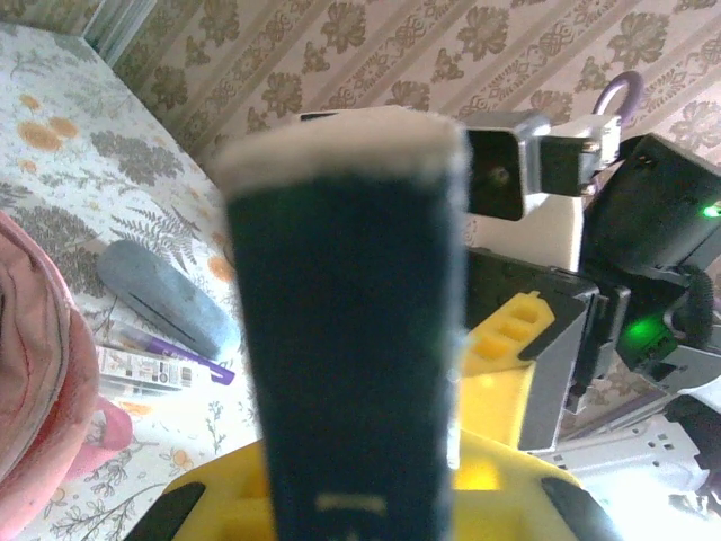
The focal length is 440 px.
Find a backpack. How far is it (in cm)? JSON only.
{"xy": [28, 371], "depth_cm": 25.0}
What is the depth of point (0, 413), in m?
0.23
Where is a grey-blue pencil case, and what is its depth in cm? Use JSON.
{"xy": [165, 298], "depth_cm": 41.8}
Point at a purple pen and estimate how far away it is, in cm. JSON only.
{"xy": [206, 364], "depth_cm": 43.6}
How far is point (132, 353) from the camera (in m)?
0.39
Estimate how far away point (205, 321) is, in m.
0.44
